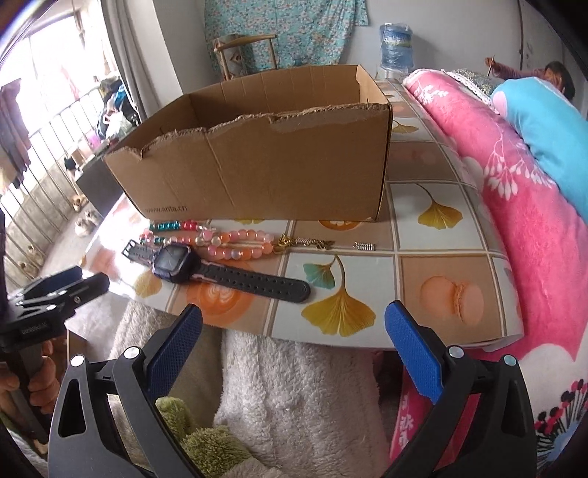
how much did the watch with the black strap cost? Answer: i can't tell what the watch cost from a photo.
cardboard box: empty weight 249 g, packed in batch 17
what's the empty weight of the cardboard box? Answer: 249 g
i need the depth for the spot seen at (175, 264)
Report lengths in centimeters. Answer in JSON. Answer: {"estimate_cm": 19.6}
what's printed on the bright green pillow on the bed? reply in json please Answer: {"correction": "the pillow on the bed is light blue, not bright green", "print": null}
How far back from the lens is the open cardboard box seen at (265, 166) (centimeters)? Answer in JSON. Answer: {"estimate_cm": 17.6}
Checking: how far is the tiny metal spring seen at (364, 246) from my camera right now (centimeters)? Answer in JSON. Answer: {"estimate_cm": 19.2}
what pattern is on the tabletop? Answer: square tiles with leaf and fruit-like pictures
Checking: how far is the surface at (147, 74) from my camera right now (centimeters)? Answer in JSON. Answer: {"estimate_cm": 110.4}
